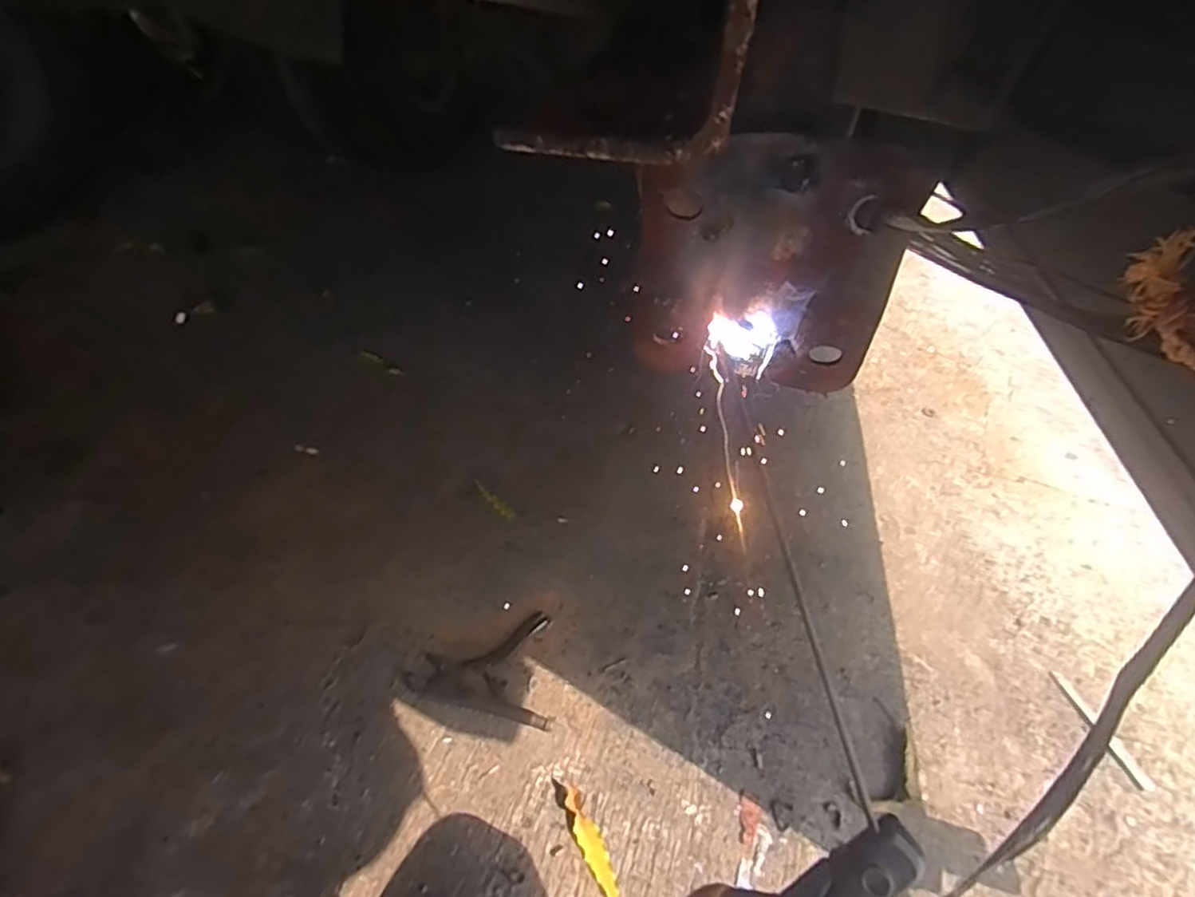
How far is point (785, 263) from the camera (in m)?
0.307
